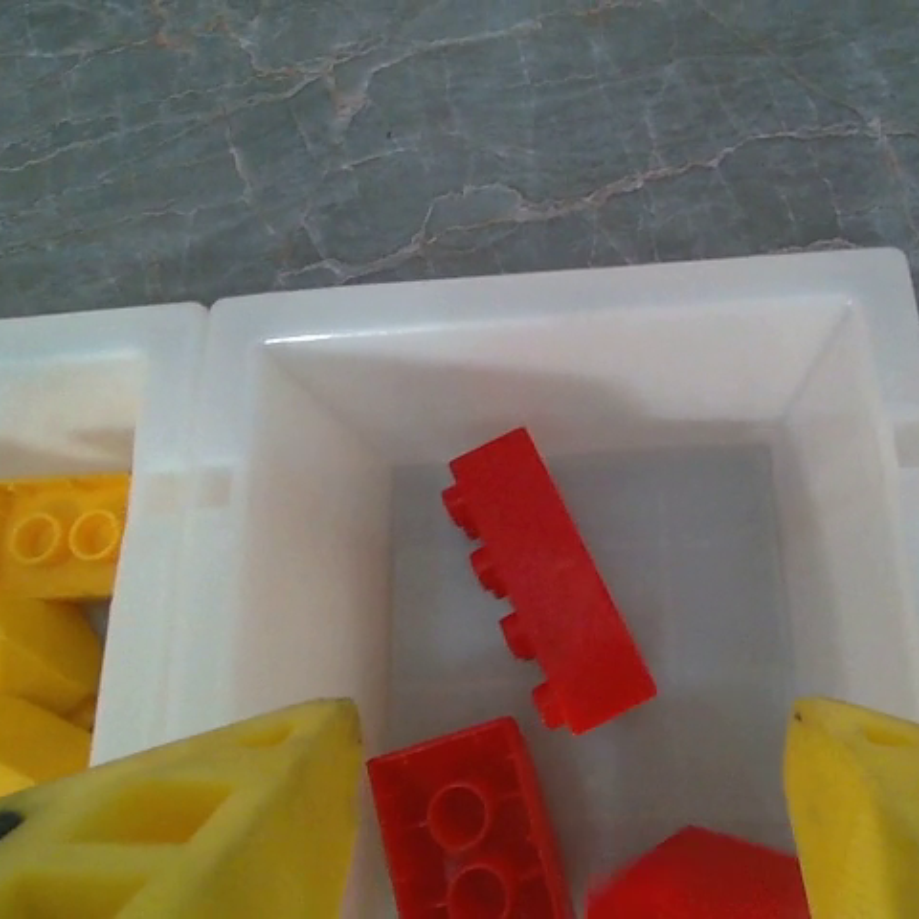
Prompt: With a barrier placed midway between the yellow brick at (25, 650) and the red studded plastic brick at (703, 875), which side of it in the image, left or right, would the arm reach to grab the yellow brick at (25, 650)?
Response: Left

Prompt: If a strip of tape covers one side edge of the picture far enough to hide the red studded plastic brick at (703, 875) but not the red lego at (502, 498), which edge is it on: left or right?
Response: Right

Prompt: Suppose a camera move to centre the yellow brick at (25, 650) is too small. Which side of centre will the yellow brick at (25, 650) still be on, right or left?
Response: Left

